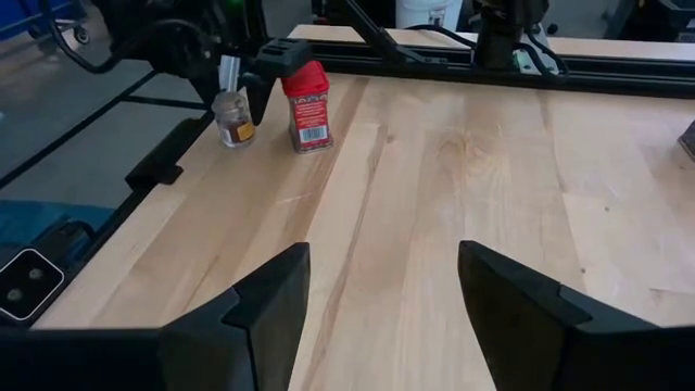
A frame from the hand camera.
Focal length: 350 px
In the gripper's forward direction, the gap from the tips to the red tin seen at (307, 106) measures 282 millimeters.
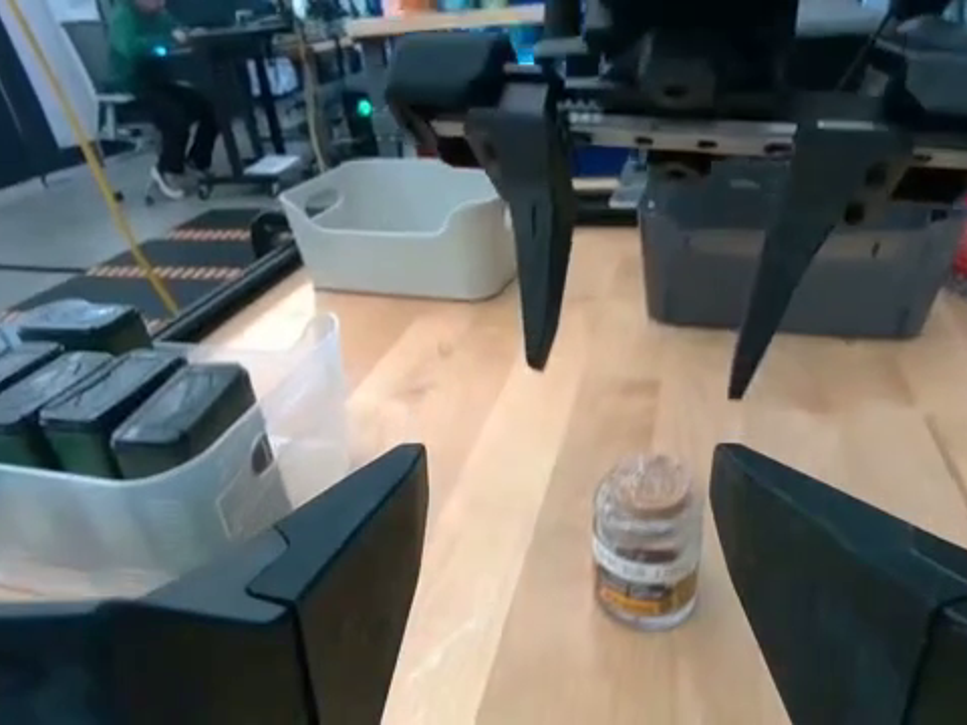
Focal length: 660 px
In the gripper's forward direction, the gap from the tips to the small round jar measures 99 millimeters.
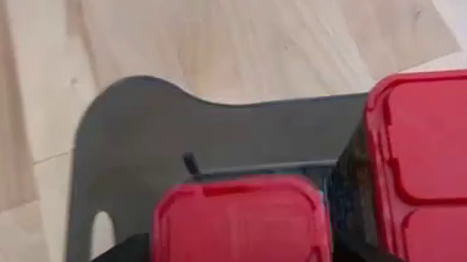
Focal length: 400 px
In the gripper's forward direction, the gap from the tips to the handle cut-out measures 85 millimeters.
